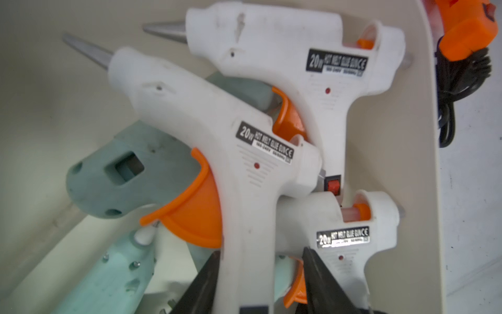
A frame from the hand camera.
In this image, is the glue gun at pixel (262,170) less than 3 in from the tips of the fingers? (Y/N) Y
